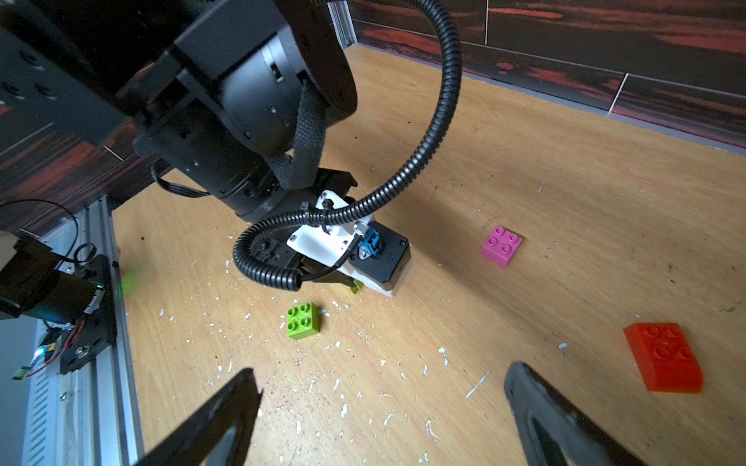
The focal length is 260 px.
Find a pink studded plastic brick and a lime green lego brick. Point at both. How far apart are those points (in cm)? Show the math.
Pink studded plastic brick: pixel (501, 245), depth ≈ 29.4 cm
Lime green lego brick: pixel (304, 322), depth ≈ 30.4 cm
Difference across the image ≈ 24.0 cm
Depth difference = 30.4 - 29.4 = 1.0 cm
Straight-line distance = √(difference across the image² + depth difference²) = √(24.0² + 1.0²) = 24.0 cm
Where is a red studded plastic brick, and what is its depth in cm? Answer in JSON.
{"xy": [664, 355], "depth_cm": 20.9}
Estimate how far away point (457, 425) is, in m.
0.234
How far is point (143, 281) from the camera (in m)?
0.433
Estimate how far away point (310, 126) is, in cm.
13.7
